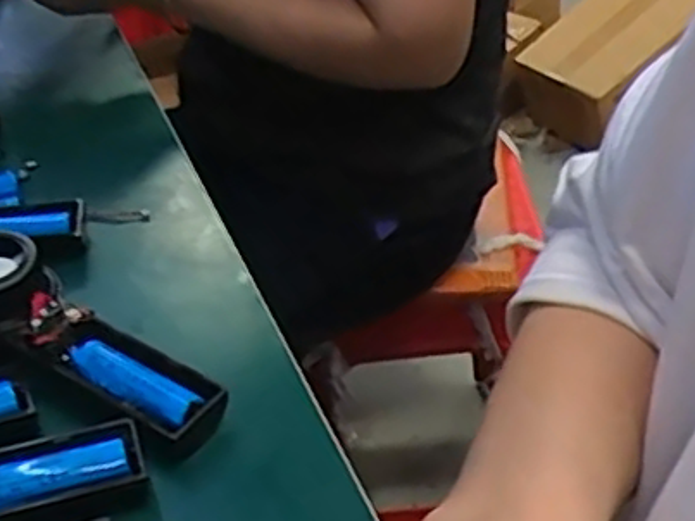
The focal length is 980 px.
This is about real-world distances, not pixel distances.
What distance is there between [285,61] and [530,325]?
0.34 m

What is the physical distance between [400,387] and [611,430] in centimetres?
109.0

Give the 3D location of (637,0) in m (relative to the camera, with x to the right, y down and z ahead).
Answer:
(0.578, -0.518, 1.960)

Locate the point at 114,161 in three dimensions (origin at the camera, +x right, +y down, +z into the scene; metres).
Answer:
(-0.150, -0.064, 0.633)

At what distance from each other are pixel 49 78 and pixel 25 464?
0.39 metres

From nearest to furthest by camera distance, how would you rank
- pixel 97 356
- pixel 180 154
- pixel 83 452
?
pixel 83 452, pixel 97 356, pixel 180 154

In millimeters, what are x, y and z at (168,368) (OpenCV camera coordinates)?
(-82, 49, 449)

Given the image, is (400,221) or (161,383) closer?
(161,383)

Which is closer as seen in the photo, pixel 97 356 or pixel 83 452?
pixel 83 452

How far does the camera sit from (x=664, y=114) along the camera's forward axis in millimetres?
361

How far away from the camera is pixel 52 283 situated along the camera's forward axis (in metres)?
0.50

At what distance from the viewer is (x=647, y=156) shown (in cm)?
37.0

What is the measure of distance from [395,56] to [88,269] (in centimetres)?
25.3

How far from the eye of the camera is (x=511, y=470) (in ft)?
1.07

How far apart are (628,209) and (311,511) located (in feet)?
0.59

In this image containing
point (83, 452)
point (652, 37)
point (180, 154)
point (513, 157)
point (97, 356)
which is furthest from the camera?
point (652, 37)

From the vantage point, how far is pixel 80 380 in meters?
0.45

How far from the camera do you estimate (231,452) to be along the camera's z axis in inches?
17.70

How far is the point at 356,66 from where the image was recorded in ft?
2.20

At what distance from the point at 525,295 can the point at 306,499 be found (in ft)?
0.42

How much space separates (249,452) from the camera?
1.472ft

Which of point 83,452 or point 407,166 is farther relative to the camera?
point 407,166

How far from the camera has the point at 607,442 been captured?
13.56 inches
